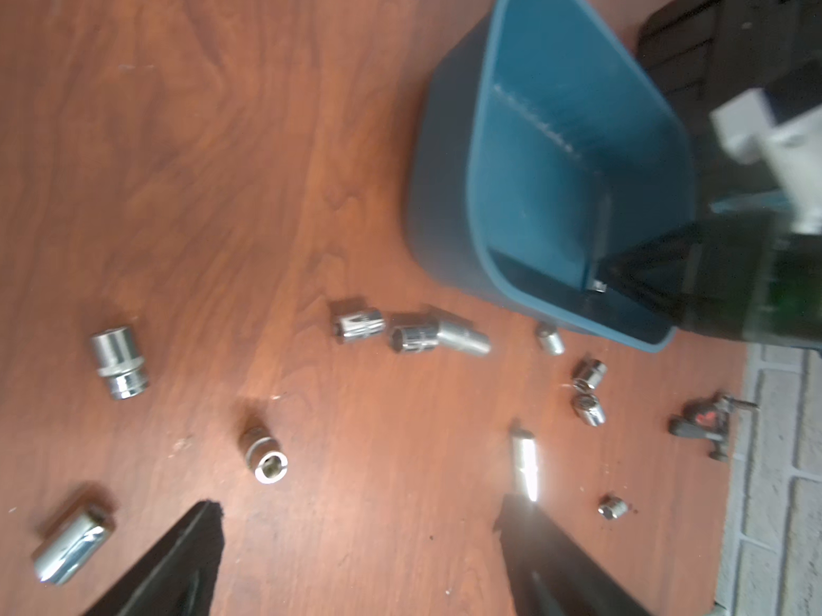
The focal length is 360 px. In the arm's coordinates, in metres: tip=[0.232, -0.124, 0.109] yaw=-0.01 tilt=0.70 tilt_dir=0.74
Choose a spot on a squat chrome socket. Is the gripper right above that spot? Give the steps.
Squat chrome socket: pixel (120, 361)
Spot straight below the gripper: (263, 406)
Gap right in the picture ≈ -0.059 m
Gap up in the picture ≈ 0.028 m
Picture right, in the arm's axes = (cos(yaw), sin(yaw)) = (cos(-0.01), sin(-0.01)) = (1.000, -0.010)
Picture up, in the arm's axes = (-sin(yaw), cos(yaw)) = (0.010, 1.000)
Move = gap right · picture right + gap up · picture up = -0.059 · (1.000, -0.010) + 0.028 · (0.010, 1.000) = (-0.059, 0.029) m
Target = tip + move = (0.232, -0.124) + (-0.059, 0.029) = (0.173, -0.095) m
Length of the move = √((-0.059)² + 0.029²) = 0.066 m
Lined up (within 0.02 m)? 0.066 ≥ 0.02, so no
